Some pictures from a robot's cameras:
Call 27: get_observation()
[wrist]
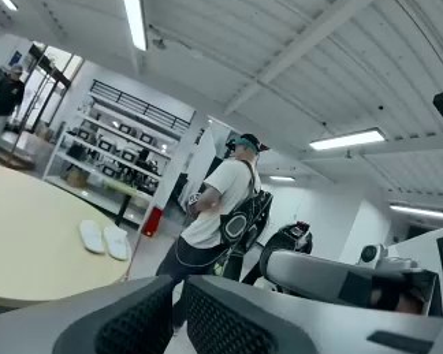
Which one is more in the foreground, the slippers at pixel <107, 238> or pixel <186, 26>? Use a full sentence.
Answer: Between pixel <186, 26> and the slippers at pixel <107, 238>, the nearer to the camera turns out to be the slippers at pixel <107, 238>.
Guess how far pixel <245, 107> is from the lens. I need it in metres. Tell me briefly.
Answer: The depth at pixel <245, 107> is 3.96 m.
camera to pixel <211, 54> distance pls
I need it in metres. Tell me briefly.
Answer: Measured from the camera, pixel <211, 54> is 2.69 m away.
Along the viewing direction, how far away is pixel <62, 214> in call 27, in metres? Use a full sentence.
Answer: Seen from the camera, pixel <62, 214> in call 27 lies at a depth of 0.75 m.
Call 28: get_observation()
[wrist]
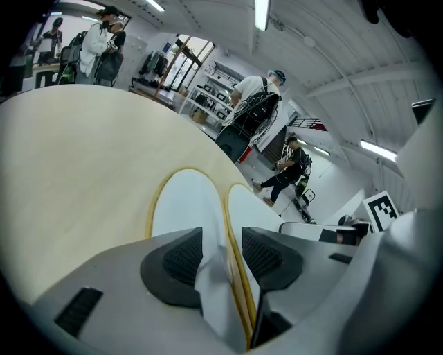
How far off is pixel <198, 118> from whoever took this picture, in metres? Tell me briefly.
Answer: The distance between the lens and pixel <198, 118> is 2.59 m.
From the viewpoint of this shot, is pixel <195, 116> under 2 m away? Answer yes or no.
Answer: No.
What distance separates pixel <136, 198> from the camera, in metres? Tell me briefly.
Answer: The range from the camera to pixel <136, 198> is 0.10 m.
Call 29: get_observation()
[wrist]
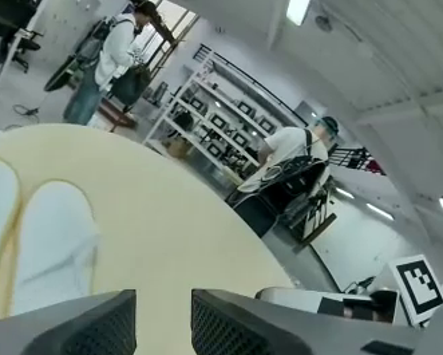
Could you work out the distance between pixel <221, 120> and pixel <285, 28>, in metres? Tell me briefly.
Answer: The straight-line distance between pixel <221, 120> and pixel <285, 28> is 1.78 m.
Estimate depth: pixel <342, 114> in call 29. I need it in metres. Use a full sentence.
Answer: The z-distance from the camera to pixel <342, 114> in call 29 is 3.50 m.
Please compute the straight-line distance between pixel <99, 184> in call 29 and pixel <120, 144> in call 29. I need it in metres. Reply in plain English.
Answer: Straight-line distance, pixel <99, 184> in call 29 to pixel <120, 144> in call 29: 0.30 m.
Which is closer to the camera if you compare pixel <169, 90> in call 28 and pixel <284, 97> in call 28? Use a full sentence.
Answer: Depth-wise, of pixel <169, 90> in call 28 and pixel <284, 97> in call 28, the nearer is pixel <284, 97> in call 28.
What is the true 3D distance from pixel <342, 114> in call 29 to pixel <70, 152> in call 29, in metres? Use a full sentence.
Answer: The 3D distance between pixel <342, 114> in call 29 and pixel <70, 152> in call 29 comes to 4.13 m.
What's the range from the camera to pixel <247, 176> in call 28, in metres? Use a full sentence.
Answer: The range from the camera to pixel <247, 176> in call 28 is 2.65 m.
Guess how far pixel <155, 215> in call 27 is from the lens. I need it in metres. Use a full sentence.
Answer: From where the picture was taken, pixel <155, 215> in call 27 is about 3.53 m away.
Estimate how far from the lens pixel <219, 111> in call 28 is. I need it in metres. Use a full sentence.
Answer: Looking through the camera, pixel <219, 111> in call 28 is about 2.51 m away.
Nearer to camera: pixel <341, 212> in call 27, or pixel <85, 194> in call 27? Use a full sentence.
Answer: Of pixel <341, 212> in call 27 and pixel <85, 194> in call 27, the one in front from the camera's view is pixel <85, 194> in call 27.
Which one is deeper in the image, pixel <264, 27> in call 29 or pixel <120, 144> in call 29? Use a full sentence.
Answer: Given pixel <120, 144> in call 29 and pixel <264, 27> in call 29, the farther one from the lens is pixel <264, 27> in call 29.
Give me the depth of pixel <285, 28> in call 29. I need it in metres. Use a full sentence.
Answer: The z-distance from the camera to pixel <285, 28> in call 29 is 2.86 m.
